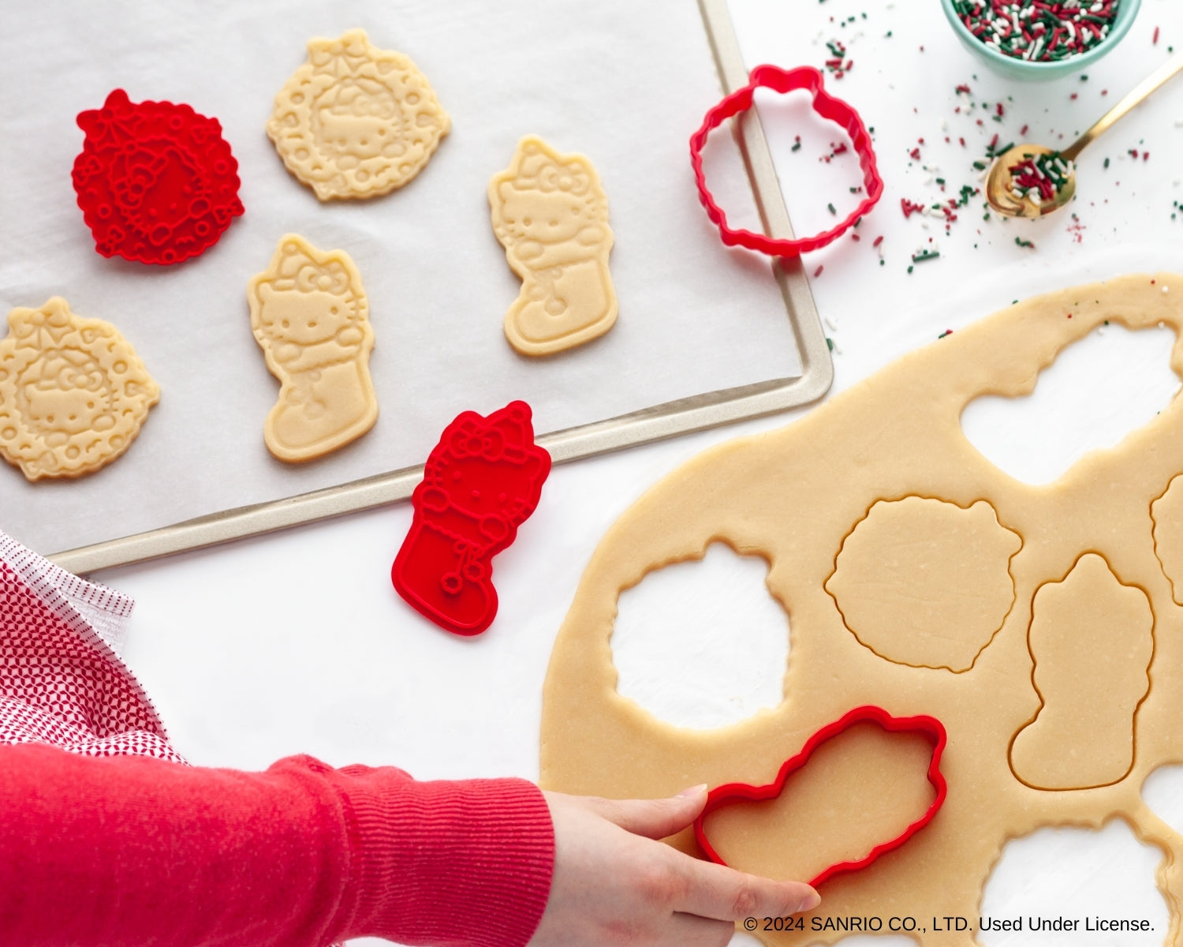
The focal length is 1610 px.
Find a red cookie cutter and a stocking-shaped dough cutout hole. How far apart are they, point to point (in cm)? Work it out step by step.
Red cookie cutter: at (804, 757), depth ≈ 59.2 cm
Stocking-shaped dough cutout hole: at (1076, 404), depth ≈ 63.1 cm
Difference in the image plane ≈ 17.3 cm
Depth difference = 63.1 − 59.2 = 3.9 cm
Straight-line distance = √(difference in the image plane² + depth difference²) = √(17.3² + 3.9²) = 17.7 cm
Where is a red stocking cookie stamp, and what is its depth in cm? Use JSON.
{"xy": [468, 515], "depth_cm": 62.0}
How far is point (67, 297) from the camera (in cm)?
65.3
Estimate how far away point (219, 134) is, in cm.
66.0
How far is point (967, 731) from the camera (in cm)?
59.9
